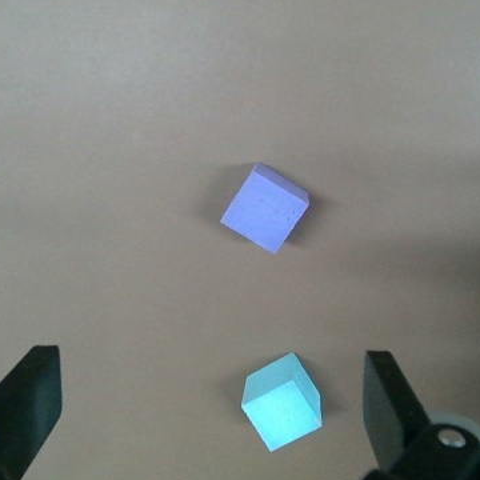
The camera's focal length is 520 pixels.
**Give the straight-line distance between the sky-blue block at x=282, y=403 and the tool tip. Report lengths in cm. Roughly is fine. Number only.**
39

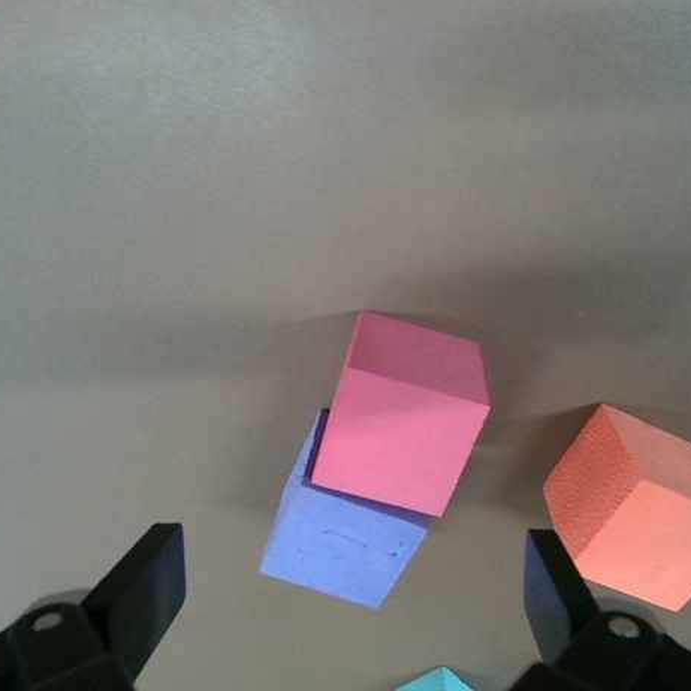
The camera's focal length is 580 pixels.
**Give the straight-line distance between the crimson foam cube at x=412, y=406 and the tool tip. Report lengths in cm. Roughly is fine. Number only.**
8

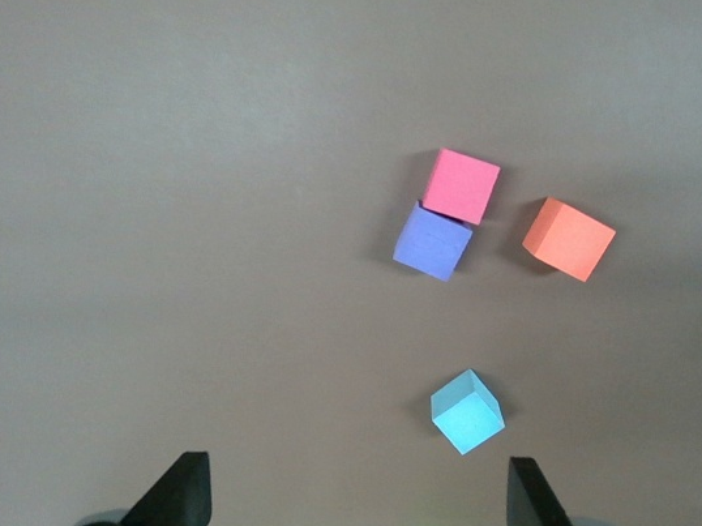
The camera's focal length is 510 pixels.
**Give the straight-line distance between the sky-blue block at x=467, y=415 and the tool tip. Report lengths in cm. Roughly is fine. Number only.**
43

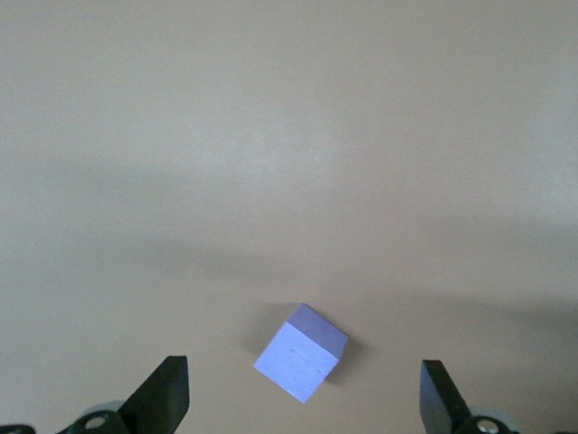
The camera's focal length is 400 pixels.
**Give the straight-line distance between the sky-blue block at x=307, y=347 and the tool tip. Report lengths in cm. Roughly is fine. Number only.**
21

